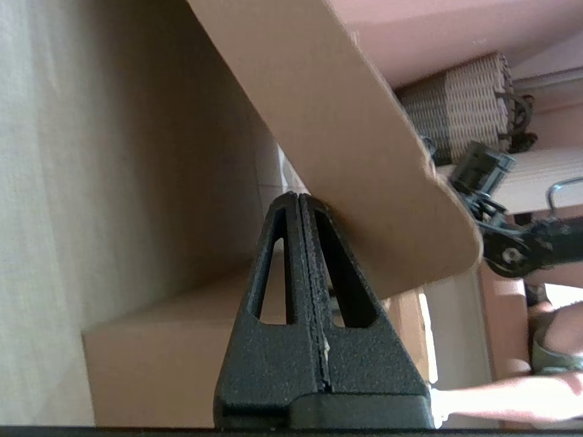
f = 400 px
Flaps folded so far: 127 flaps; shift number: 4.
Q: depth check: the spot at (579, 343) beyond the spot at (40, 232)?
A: yes
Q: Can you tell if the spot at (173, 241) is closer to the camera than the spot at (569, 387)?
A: yes
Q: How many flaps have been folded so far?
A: So far, 127 flaps have been folded.
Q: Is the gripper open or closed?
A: Closed
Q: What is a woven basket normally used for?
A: Storing or carrying things
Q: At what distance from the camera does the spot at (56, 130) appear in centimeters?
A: 16.4
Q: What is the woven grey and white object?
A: A wicker basket
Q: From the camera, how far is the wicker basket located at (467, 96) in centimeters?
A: 114.1
